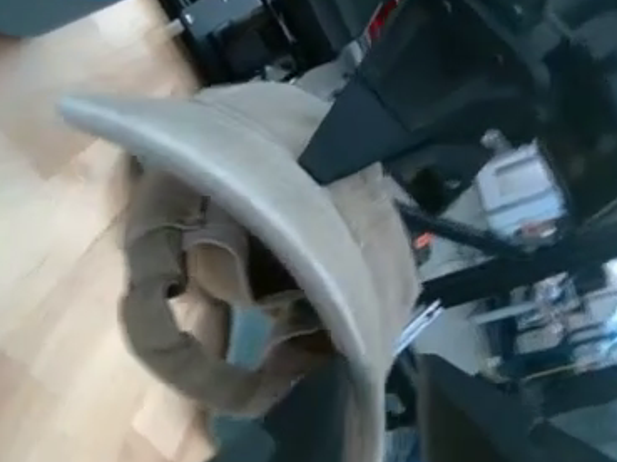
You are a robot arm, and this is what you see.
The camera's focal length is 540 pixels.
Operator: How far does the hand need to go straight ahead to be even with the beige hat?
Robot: 0.010 m
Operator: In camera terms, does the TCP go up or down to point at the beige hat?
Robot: up
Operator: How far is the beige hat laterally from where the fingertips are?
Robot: left by 0.020 m
